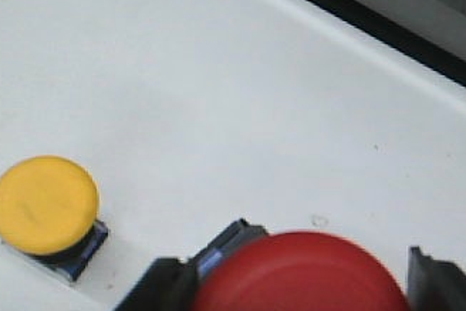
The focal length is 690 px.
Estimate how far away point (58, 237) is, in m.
0.26
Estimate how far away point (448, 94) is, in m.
0.41
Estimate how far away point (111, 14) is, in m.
0.38
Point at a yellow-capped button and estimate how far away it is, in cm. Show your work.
Position in the image: (46, 198)
Endpoints: (44, 156), (44, 254)
Size in pixels = 254 - 156 = 98 px
True size ≈ 3.7 cm
Distance from the camera = focal length * true size / size in pixels = 690 * 3.7 / 98 = 26.1 cm
